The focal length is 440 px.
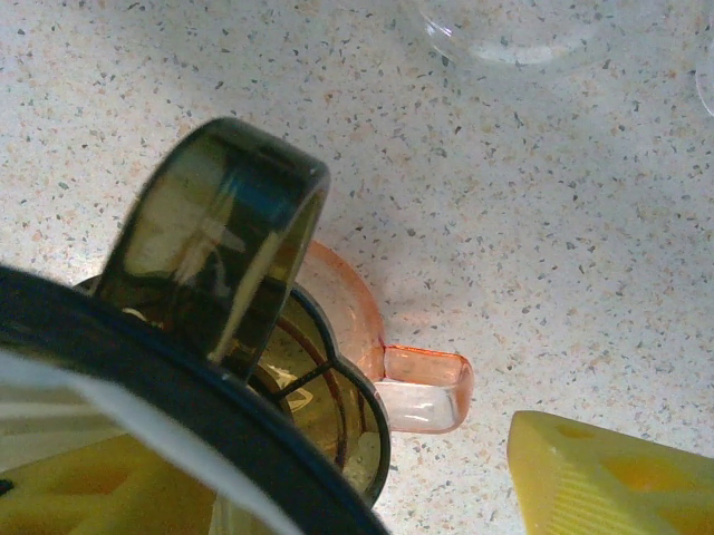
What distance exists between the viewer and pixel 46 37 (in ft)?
0.604

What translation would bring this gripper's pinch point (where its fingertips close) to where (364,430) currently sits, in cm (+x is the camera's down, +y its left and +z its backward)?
(0.4, 0.0, -1.4)

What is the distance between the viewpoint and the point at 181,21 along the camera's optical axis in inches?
7.22

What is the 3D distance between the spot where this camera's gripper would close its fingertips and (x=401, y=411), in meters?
0.037

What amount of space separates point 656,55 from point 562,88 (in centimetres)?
4.2

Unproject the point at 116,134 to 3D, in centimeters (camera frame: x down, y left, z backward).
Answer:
(-6.0, 10.6, -18.9)

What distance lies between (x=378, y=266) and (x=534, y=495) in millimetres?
125

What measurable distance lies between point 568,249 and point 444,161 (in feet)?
0.223

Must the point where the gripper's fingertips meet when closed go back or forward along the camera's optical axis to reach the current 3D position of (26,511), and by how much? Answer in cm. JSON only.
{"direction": "back", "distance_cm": 3.5}

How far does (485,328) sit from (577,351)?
0.044 meters

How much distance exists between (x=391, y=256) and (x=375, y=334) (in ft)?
0.116

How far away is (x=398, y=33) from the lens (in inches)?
7.23

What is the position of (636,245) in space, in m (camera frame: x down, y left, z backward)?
(-0.012, -0.124, -0.193)

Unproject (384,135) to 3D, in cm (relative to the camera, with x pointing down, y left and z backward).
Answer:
(-5.9, -1.1, -18.8)

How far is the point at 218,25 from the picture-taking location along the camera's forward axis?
18.4cm

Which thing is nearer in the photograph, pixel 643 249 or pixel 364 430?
pixel 364 430

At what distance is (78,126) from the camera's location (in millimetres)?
188

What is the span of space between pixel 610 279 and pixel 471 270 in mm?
63

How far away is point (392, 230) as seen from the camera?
0.633 ft

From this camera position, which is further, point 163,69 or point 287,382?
point 163,69

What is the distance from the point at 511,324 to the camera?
7.78 inches

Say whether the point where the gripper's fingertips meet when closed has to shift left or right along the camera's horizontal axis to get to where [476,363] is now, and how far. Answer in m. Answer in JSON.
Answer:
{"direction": "right", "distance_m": 0.053}

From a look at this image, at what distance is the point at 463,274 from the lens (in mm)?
195

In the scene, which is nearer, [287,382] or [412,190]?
[287,382]

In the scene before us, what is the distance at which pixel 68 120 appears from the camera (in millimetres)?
188
